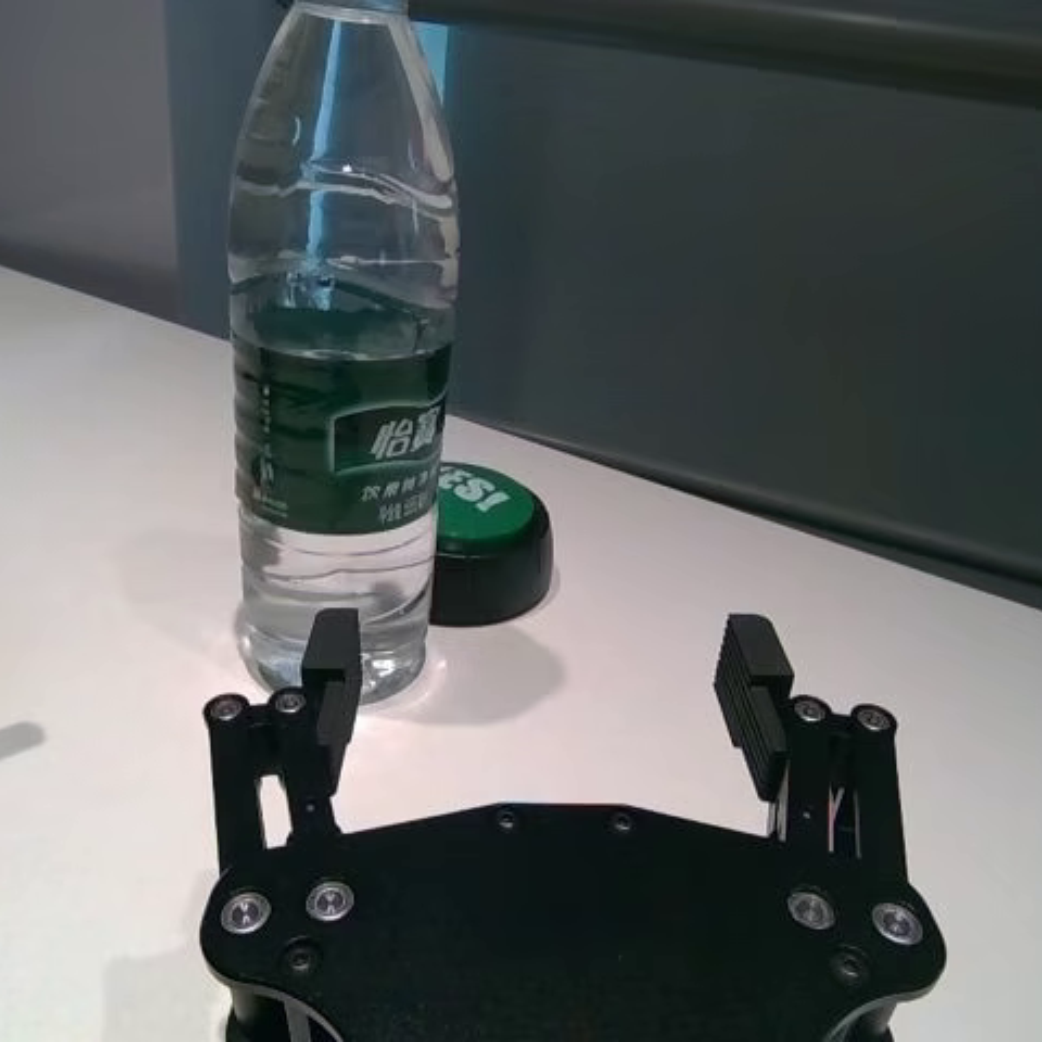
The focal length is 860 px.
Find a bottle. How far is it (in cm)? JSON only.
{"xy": [341, 200], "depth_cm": 20.3}
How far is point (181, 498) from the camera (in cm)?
39.0
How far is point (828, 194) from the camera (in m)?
0.774
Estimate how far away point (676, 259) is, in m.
0.859
